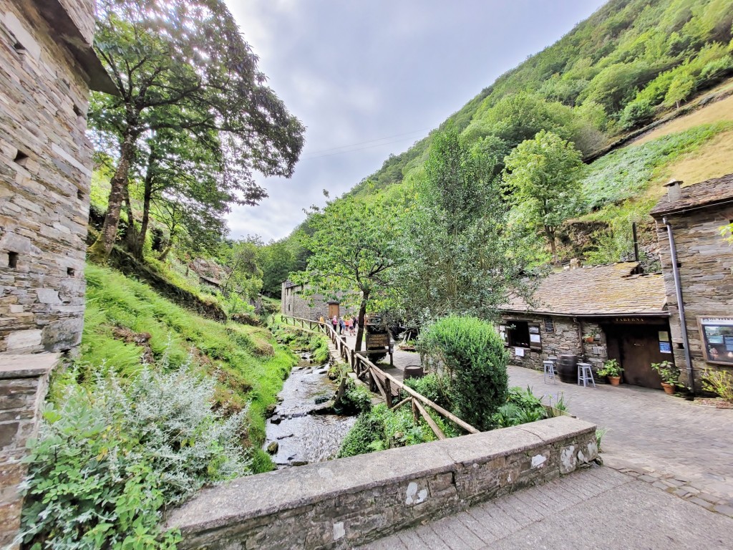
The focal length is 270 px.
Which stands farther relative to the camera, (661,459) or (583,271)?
(583,271)

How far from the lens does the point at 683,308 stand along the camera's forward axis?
7035 mm

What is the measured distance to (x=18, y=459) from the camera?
142 centimetres

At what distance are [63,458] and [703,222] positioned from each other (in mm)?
11894

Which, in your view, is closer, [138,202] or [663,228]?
[663,228]

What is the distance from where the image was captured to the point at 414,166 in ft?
139

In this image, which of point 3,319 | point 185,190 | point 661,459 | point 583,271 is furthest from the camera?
point 583,271

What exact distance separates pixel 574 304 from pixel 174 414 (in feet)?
39.0

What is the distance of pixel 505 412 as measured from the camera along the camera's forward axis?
12.8 feet

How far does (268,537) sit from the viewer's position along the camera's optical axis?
5.65 ft

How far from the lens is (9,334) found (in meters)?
3.01

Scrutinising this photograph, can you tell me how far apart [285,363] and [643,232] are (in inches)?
806

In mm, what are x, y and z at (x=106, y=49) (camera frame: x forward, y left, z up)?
(6172, 6021, 5210)

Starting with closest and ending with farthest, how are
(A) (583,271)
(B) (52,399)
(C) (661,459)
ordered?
(B) (52,399)
(C) (661,459)
(A) (583,271)

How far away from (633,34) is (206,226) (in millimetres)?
57419

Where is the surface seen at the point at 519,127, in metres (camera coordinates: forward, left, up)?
(28.30, -16.21, 15.61)

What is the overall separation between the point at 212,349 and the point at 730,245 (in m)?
13.5

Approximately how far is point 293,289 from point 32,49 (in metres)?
29.5

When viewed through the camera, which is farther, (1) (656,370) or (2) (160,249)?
(2) (160,249)

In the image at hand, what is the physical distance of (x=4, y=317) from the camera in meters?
2.96

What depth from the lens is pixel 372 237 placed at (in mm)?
9695

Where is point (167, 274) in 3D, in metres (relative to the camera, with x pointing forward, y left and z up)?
(10.39, 7.74, 0.01)

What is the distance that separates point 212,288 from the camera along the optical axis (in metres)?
16.5
